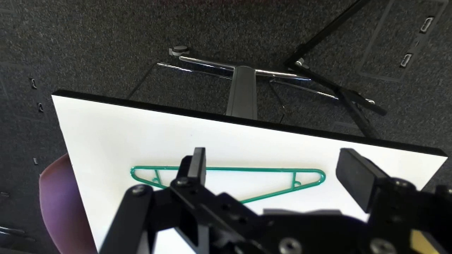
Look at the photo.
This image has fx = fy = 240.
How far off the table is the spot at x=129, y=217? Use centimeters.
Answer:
32.7
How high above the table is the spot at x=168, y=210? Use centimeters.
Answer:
31.1
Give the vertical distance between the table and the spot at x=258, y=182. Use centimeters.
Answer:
0.0
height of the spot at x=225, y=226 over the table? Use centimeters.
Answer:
33.0
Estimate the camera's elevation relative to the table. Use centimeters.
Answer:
38.1
